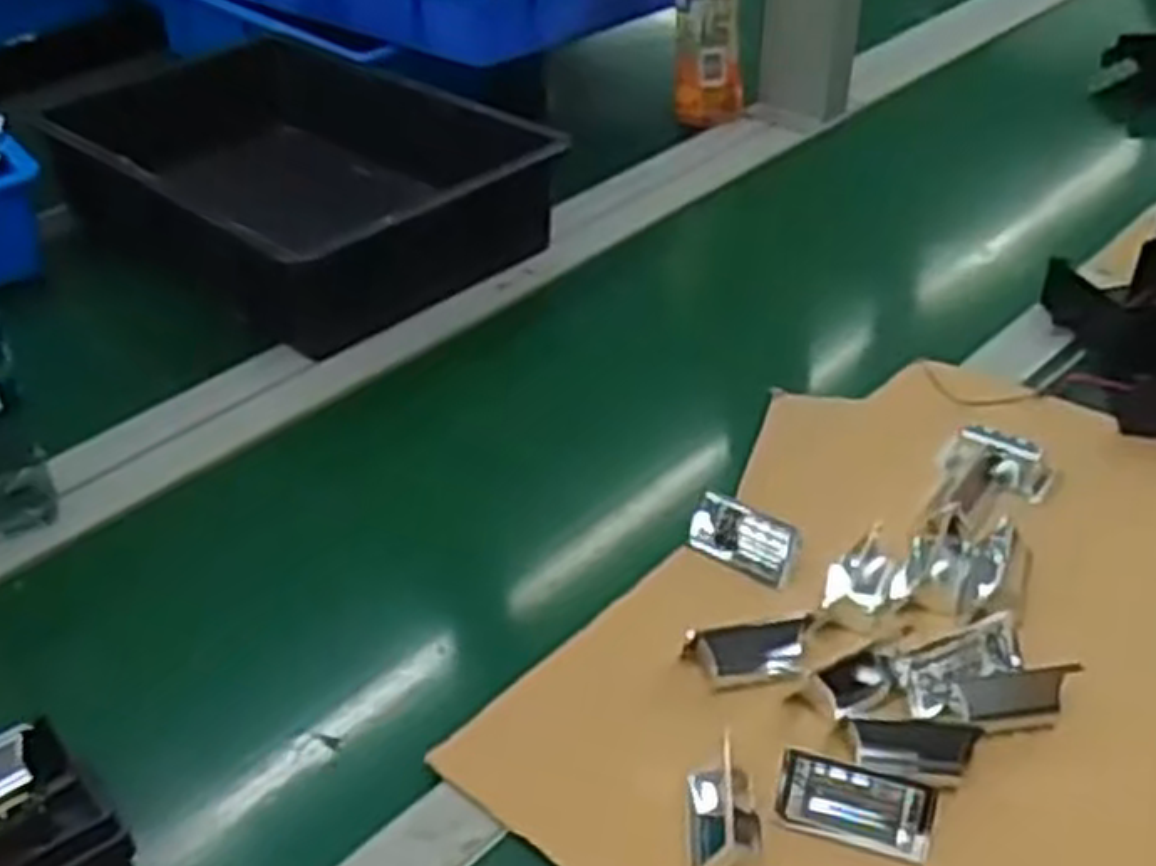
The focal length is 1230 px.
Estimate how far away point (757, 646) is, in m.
0.60
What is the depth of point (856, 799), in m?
0.52
